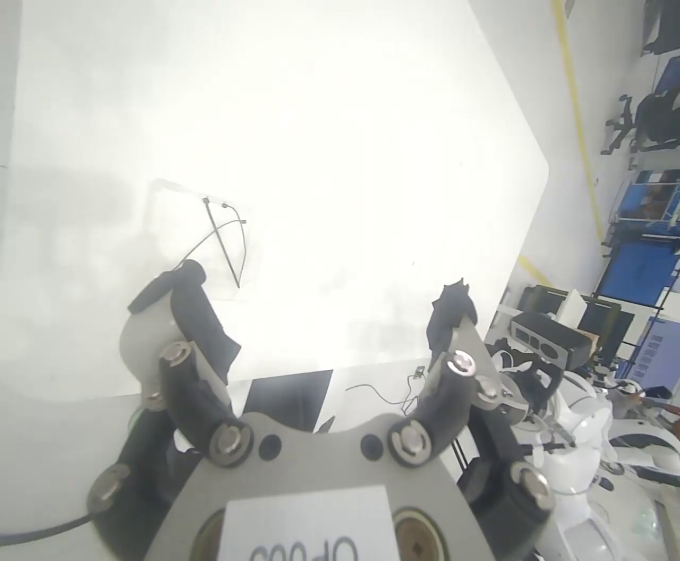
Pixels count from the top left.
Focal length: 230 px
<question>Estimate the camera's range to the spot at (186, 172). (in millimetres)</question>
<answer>Approximately 219 millimetres.</answer>
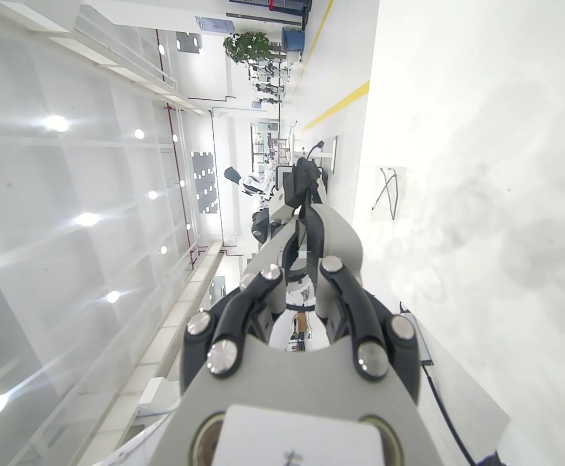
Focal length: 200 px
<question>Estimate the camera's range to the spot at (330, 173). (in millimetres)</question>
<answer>Approximately 2713 millimetres.</answer>
